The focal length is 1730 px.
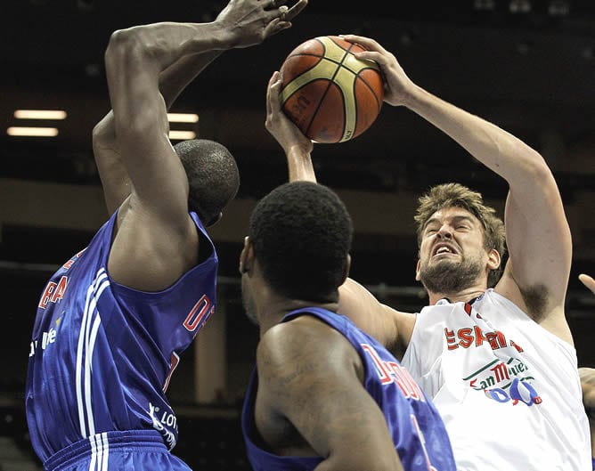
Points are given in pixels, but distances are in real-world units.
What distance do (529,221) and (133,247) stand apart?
1.78 metres

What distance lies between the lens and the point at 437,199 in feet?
24.4

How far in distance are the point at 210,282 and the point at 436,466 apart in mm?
1937

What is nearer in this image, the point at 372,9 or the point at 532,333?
the point at 532,333

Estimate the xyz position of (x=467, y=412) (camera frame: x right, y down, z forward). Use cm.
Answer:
(59, 61, 598)

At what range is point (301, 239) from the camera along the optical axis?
3641 mm

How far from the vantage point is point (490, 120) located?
22312 millimetres

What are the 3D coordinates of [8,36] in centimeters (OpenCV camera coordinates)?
(-325, -224, 1944)

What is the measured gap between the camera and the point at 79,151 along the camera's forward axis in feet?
72.8

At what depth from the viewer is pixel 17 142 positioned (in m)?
22.0

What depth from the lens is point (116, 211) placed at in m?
5.68

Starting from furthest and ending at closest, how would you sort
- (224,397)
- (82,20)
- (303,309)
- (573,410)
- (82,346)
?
(224,397), (82,20), (573,410), (82,346), (303,309)

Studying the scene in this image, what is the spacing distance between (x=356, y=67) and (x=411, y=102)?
0.24m

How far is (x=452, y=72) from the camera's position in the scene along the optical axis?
20.8m

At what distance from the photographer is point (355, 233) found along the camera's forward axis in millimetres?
23375

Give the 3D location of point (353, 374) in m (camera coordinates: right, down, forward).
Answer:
(0.11, 0.27, 3.39)

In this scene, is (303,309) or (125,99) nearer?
(303,309)

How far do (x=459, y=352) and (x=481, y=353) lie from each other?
0.32 feet

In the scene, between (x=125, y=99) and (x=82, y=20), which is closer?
(x=125, y=99)

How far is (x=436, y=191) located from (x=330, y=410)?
4.41 metres

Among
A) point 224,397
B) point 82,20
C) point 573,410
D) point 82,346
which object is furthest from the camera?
point 224,397

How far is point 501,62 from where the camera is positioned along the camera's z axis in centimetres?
2086

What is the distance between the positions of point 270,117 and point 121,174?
0.59 m
